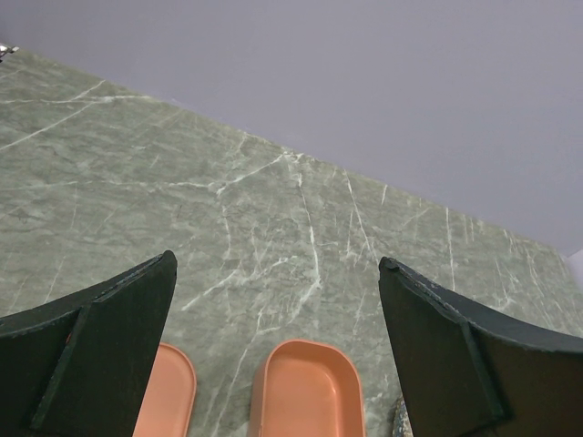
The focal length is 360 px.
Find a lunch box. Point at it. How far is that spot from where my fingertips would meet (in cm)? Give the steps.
Where the fingertips would meet: at (275, 263), depth: about 14.9 cm
Lunch box: at (304, 391), depth: about 36.5 cm
Ahead = object depth - fingertip depth = 36.5 - 14.9 = 21.6 cm
Right of the fingertips: about 2.1 cm
Down from the fingertips: about 15.9 cm
Straight-line distance = sqrt(ahead^2 + right^2 + down^2) = sqrt(21.6^2 + 2.1^2 + 15.9^2) = 26.9 cm
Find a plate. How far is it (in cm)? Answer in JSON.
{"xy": [398, 423], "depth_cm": 36.8}
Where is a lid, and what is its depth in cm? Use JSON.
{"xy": [168, 394], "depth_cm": 31.1}
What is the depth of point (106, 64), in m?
0.527
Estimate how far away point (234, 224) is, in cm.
46.9
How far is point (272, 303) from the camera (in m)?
0.419
